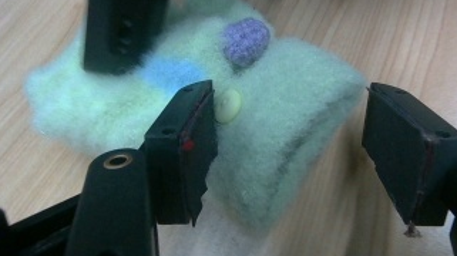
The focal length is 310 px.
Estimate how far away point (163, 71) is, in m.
0.112
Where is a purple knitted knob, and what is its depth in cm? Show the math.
Position in the image: (245, 33)
Edge pixels: (227, 57), (262, 22)
Size in pixels = sqrt((262 - 227)**2 + (57 - 22)**2) = 49 px
Real size ~ 1.9 cm
Depth = focal length * real size / size in pixels = 310 * 1.9 / 49 = 12.0 cm
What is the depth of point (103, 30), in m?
0.095
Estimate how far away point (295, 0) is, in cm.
15.7
